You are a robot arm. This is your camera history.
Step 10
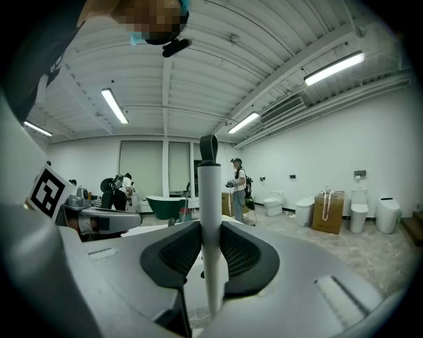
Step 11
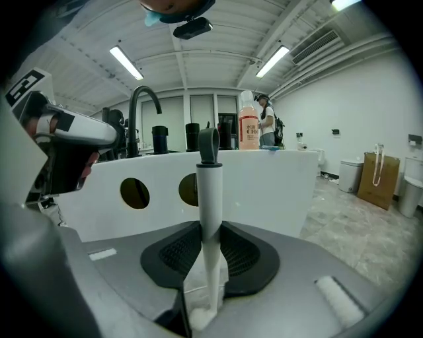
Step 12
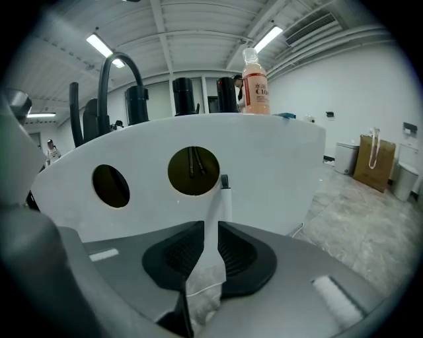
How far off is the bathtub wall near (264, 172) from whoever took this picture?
0.8 ft.
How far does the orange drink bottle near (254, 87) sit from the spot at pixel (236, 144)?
0.5 ft.
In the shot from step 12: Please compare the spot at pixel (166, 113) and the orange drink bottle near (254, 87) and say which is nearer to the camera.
The orange drink bottle near (254, 87).
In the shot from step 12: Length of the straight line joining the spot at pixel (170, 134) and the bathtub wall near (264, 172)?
0.7 ft.
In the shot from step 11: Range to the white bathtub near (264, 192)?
1.0 ft.
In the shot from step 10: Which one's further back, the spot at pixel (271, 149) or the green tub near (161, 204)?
The spot at pixel (271, 149).
